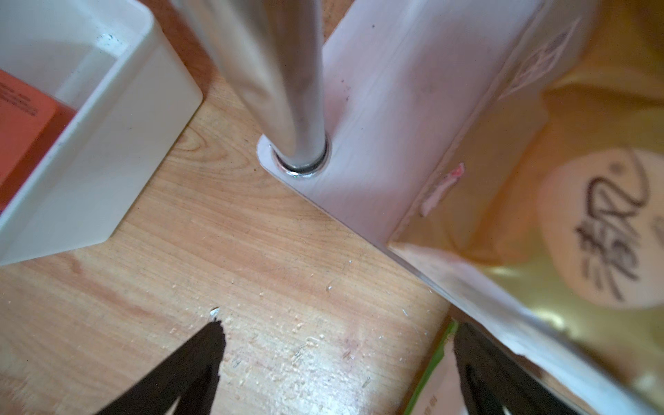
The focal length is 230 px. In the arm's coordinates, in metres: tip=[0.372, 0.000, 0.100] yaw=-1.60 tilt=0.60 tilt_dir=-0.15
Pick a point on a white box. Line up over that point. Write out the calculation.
White box: at (91, 51)
Where the gripper would land: (326, 286)
Error right in the image ≈ -0.182 m
Error up in the image ≈ 0.169 m
Image right, in the arm's axes = (cos(yaw), sin(yaw)) = (cos(-1.60), sin(-1.60)) = (-0.029, -1.000)
Image up, in the arm's axes = (-sin(yaw), cos(yaw)) = (1.000, -0.029)
Move = error right · image right + error up · image up = -0.182 · (-0.029, -1.000) + 0.169 · (1.000, -0.029) = (0.174, 0.177) m
Target = tip + move = (0.372, 0.000) + (0.174, 0.177) = (0.546, 0.177) m
Length of the move = √(0.174² + 0.177²) = 0.248 m
Lined up to begin with (within 0.02 m)? 0.248 ≥ 0.02, so no
